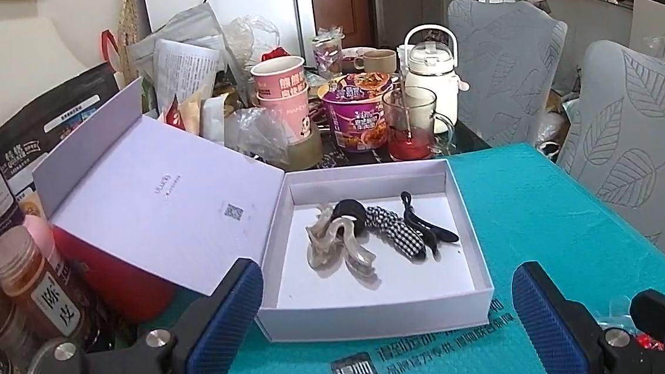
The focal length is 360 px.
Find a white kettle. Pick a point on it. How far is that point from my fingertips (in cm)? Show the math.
Where the fingertips would meet: at (382, 257), depth ≈ 13.1 cm
White kettle: at (430, 62), depth ≈ 58.6 cm
Forward = object depth − fingertip depth = 58.6 − 13.1 = 45.5 cm
Right of the fingertips ≈ 7.8 cm
Down from the fingertips ≈ -20.5 cm
Total distance = √(forward² + right² + down²) = √(45.5² + 7.8² + (-20.5)²) = 50.5 cm
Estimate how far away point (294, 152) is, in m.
0.575
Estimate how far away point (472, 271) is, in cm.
36.6
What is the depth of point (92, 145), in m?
0.292
